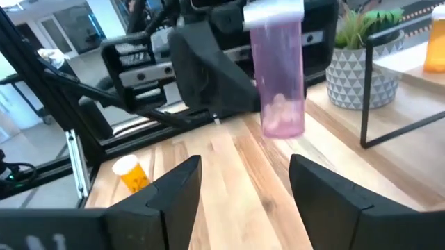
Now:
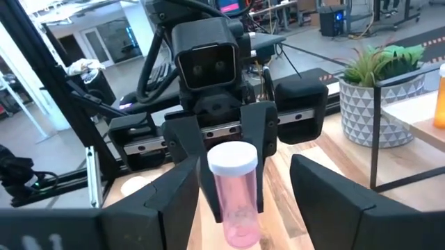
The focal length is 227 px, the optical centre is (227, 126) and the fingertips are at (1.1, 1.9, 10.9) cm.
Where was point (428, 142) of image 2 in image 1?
[420, 86]
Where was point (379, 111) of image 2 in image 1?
[371, 65]
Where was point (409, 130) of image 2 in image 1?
[402, 78]
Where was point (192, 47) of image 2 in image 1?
out of view
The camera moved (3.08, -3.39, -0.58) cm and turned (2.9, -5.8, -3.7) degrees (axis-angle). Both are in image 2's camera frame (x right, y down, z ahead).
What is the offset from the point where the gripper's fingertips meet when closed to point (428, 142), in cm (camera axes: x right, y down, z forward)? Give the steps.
In image 1: (420, 86)
Lens distortion: small
Without the rotation = (420, 86) rotated by (-2.9, 5.8, 3.7) degrees = (464, 109)
Disparity in x = 464 − 428 = 36 px
Pixels from centre = 464 − 227 = 237 px
Depth = (focal length × move right − pixels from centre × move ahead) / disparity = (227 × 3.08 − 237 × (-0.58)) / 36 = (699.16 − (-137.46)) / 36 = 836.62 / 36 = 23.2 cm
Right of the camera ≈ 20.8 cm
Down from the camera ≈ 1.7 cm
Offset = (right, down, depth) − fingertips = (20.8, 1.7, 23.2) − (1.1, 1.9, 10.9) = (19.7, -0.2, 12.3) cm
Would closing now pinch that exact spot? no
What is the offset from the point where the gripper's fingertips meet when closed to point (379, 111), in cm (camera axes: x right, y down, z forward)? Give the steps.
In image 1: (371, 65)
Lens distortion: small
Without the rotation = (371, 65) rotated by (-2.9, 5.8, 3.7) degrees = (407, 84)
Disparity in x = 407 − 379 = 28 px
Pixels from centre = 407 − 227 = 180 px
Depth = (focal length × move right − pixels from centre × move ahead) / disparity = (227 × 3.08 − 180 × (-0.58)) / 28 = (699.16 − (-104.4)) / 28 = 803.56 / 28 = 28.7 cm
Right of the camera ≈ 19.5 cm
Down from the camera ≈ -1.9 cm
Offset = (right, down, depth) − fingertips = (19.5, -1.9, 28.7) − (1.1, 1.9, 10.9) = (18.4, -3.8, 17.8) cm
Would closing now pinch that exact spot? no
